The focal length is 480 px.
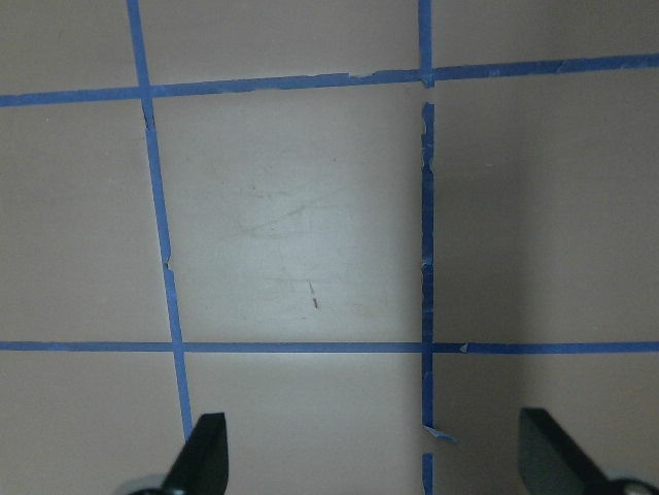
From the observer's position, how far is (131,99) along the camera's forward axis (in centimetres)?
41.4

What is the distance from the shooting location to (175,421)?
19.26 inches

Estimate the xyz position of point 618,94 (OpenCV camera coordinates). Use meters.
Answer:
(0.225, -0.122, 0.374)

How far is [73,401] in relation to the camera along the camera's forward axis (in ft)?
1.628

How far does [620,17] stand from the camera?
0.361 m

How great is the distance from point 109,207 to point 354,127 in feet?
0.775

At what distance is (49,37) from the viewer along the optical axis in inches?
16.05

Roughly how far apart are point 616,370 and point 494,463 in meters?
0.144

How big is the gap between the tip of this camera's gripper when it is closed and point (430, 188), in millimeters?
279

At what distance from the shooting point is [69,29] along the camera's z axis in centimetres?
40.4

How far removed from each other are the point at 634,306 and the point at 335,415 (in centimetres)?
28.9

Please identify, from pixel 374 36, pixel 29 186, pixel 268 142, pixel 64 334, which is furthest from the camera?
pixel 64 334

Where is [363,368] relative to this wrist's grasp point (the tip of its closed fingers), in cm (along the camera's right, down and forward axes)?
(1.8, 5.6, 29.4)

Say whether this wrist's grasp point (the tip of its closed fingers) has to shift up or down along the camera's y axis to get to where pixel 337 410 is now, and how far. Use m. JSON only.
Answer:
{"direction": "down", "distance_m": 0.101}

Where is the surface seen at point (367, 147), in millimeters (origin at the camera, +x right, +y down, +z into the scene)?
(29, -86, 404)

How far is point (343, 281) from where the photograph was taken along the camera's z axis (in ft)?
1.426

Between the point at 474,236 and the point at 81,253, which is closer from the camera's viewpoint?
the point at 474,236

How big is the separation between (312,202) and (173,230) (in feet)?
0.434

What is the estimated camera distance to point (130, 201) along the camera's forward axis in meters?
0.436

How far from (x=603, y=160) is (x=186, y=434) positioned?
0.466 metres

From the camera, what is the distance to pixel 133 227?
17.41 inches

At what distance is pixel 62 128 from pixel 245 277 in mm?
210

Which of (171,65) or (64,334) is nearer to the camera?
(171,65)

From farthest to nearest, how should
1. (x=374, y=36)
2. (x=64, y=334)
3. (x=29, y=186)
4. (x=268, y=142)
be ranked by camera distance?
1. (x=64, y=334)
2. (x=29, y=186)
3. (x=268, y=142)
4. (x=374, y=36)

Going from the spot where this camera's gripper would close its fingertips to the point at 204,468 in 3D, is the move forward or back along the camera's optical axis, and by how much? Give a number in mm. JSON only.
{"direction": "back", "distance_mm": 40}

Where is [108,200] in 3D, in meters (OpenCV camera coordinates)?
(-0.205, -0.045, 0.438)
